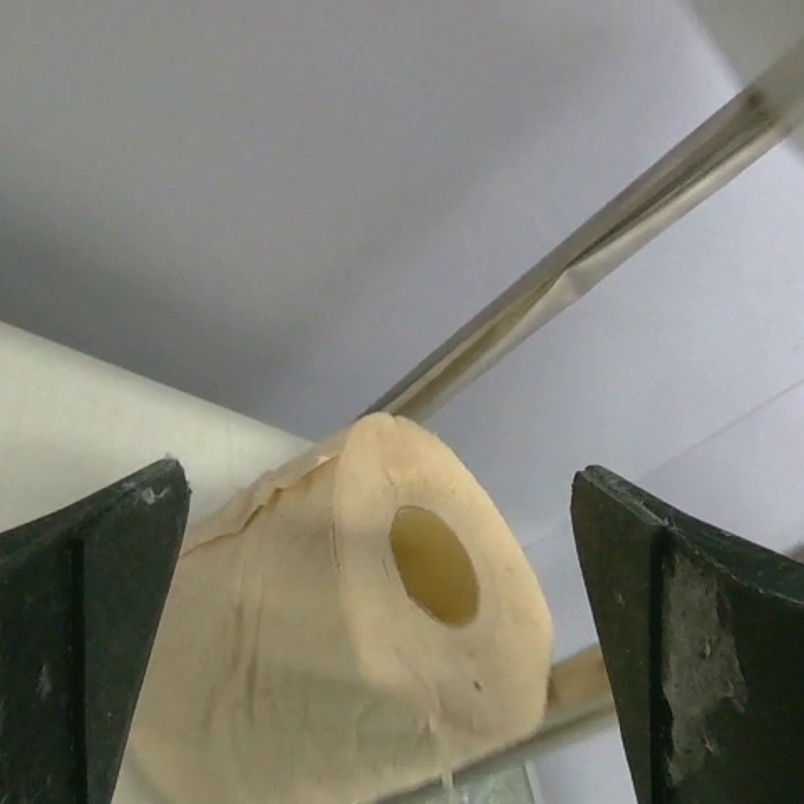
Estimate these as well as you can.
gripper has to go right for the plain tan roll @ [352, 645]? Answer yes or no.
No.

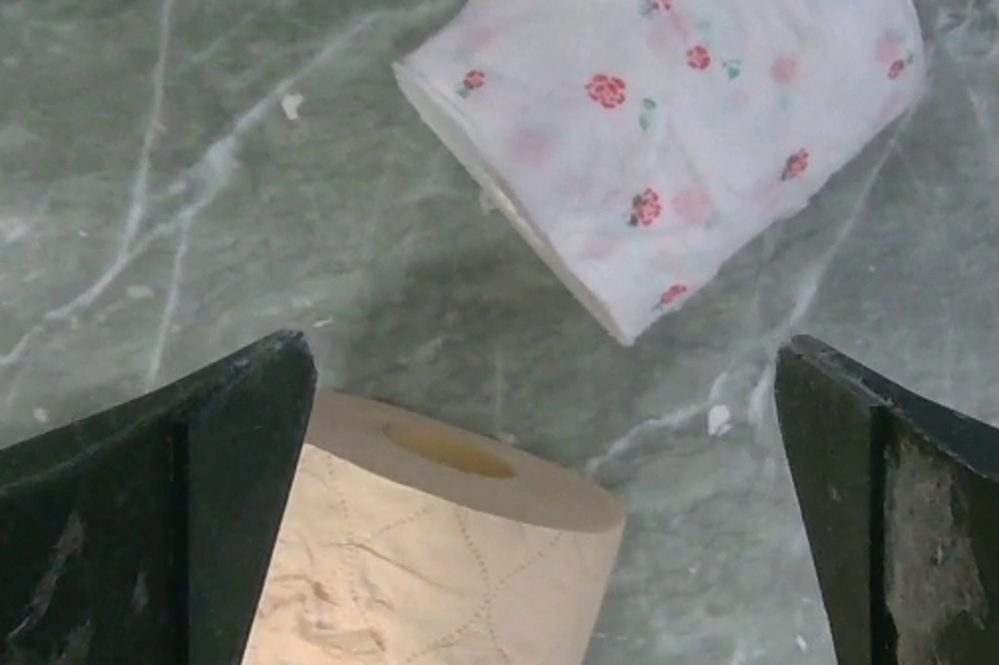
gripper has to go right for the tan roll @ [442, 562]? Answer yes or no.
No.

